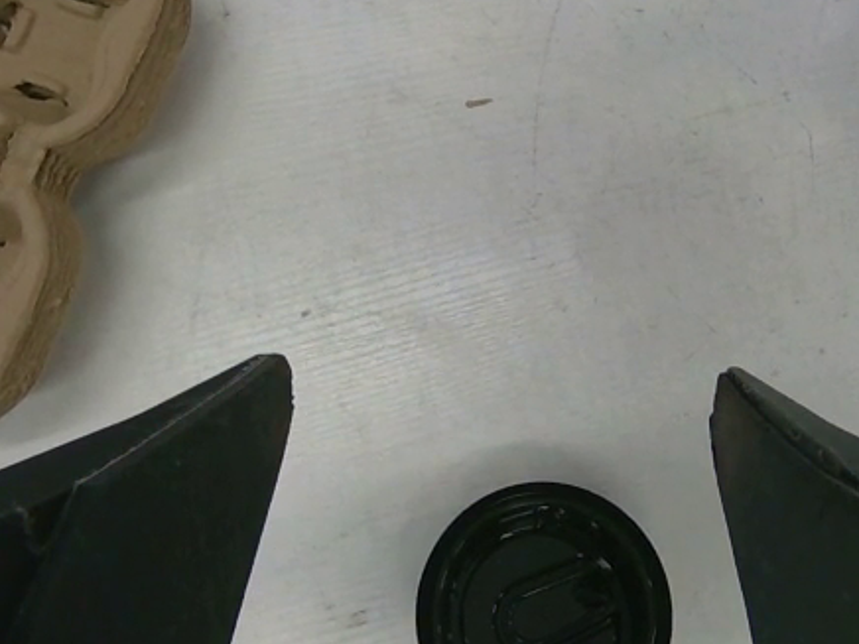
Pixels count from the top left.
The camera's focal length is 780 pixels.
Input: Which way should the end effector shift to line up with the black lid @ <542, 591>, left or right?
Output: Right.
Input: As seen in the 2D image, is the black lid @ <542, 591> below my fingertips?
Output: Yes.
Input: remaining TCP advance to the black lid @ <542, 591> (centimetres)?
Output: Approx. 1.3 centimetres.
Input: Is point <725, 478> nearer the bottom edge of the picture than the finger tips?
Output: Yes.
